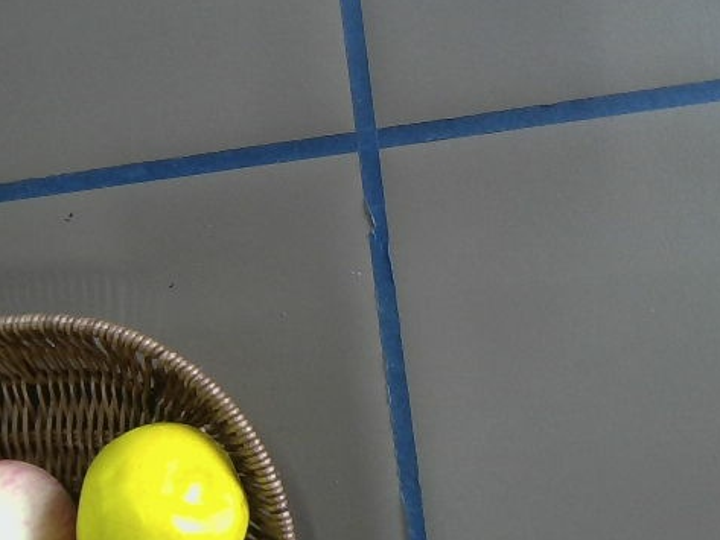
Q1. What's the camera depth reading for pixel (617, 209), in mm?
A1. 334 mm

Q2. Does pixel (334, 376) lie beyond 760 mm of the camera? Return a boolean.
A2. false

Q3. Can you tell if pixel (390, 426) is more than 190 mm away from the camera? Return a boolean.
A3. true

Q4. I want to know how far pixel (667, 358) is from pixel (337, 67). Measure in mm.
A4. 213 mm

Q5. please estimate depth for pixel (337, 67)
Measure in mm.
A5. 344 mm

